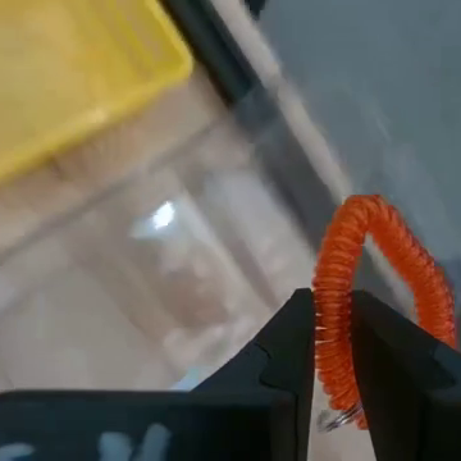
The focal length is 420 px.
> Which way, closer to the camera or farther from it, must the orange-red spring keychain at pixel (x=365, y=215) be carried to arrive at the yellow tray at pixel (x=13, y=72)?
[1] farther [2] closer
[1] farther
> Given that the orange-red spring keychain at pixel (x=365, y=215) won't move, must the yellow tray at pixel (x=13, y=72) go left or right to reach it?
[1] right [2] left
[1] right
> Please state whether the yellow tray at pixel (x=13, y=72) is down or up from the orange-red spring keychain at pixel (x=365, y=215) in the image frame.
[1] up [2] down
[1] up
